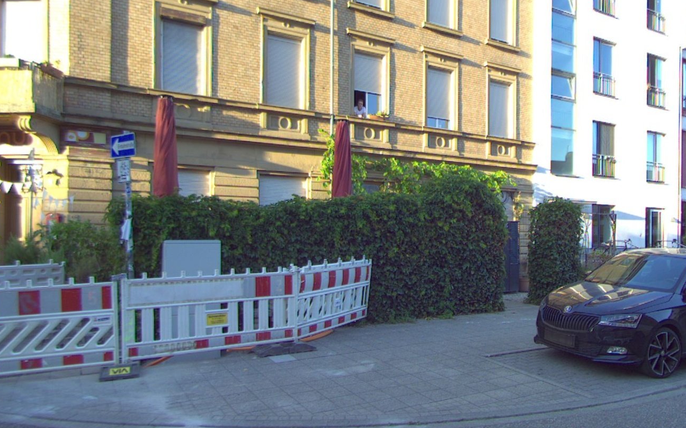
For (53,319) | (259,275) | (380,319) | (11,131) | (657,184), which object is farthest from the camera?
(657,184)

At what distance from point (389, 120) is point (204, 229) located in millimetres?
10772

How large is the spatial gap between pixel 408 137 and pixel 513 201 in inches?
212

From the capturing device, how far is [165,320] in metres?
7.32

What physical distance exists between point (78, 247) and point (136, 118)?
6.47 m

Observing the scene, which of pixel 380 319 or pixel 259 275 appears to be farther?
pixel 380 319

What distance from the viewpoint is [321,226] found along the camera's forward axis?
28.7ft

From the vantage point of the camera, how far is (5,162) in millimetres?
14008

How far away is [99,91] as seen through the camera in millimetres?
13829

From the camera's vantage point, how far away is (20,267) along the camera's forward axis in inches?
327

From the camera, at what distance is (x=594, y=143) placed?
22.4m

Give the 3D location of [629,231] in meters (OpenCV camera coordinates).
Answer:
(13.33, 0.78, 23.21)

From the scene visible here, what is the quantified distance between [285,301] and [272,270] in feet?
1.47

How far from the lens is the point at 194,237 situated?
7.55 metres

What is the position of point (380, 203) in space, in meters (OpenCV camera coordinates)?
(0.66, -0.17, 9.20)

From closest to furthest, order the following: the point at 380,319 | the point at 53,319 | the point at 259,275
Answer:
the point at 53,319
the point at 259,275
the point at 380,319

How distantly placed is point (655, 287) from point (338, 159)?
8083 mm

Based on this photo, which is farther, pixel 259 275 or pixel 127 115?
pixel 127 115

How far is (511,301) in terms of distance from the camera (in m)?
11.4

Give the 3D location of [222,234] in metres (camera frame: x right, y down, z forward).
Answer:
(-1.82, 0.30, 8.13)

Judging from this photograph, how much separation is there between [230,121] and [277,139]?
1.41 meters

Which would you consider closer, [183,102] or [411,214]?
[411,214]

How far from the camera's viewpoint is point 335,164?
12914 millimetres
